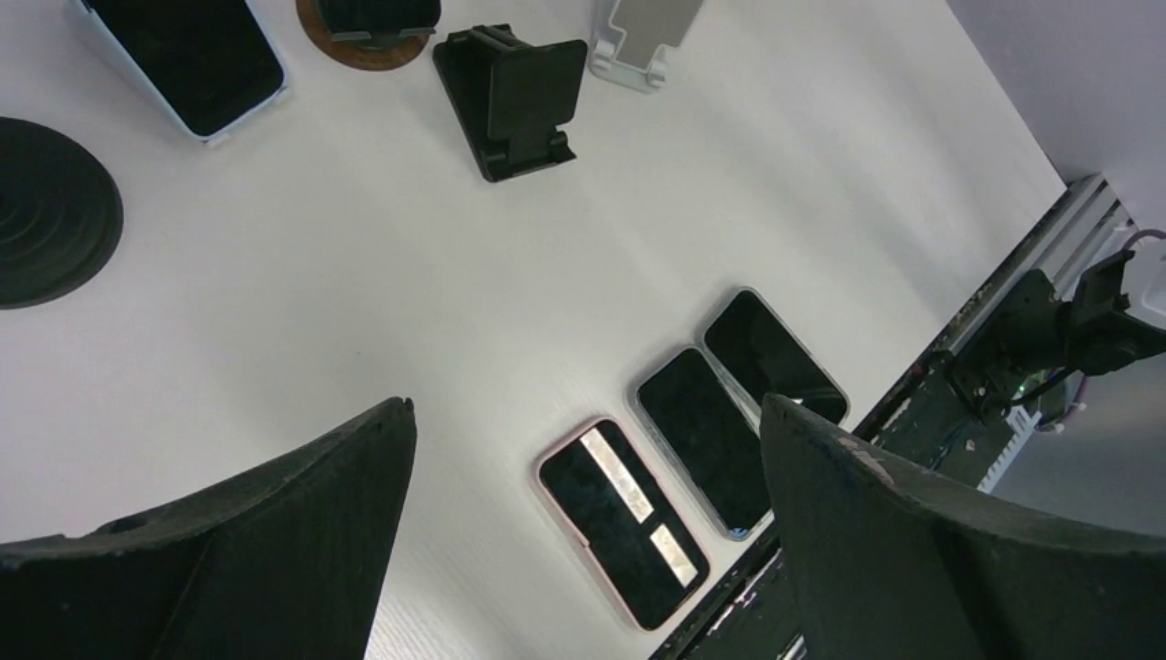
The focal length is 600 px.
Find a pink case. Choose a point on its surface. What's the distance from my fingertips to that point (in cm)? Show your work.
Where the fingertips would meet: at (584, 406), depth ≈ 14.9 cm
Pink case: at (627, 516), depth ≈ 43.0 cm
Forward = object depth - fingertip depth = 43.0 - 14.9 = 28.1 cm
Right of the fingertips ≈ 2.8 cm
Down from the fingertips ≈ 11.5 cm
Distance = sqrt(forward^2 + right^2 + down^2) = sqrt(28.1^2 + 2.8^2 + 11.5^2) = 30.5 cm
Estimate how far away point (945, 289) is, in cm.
60.1
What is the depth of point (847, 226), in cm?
56.9
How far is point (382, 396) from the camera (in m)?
0.396
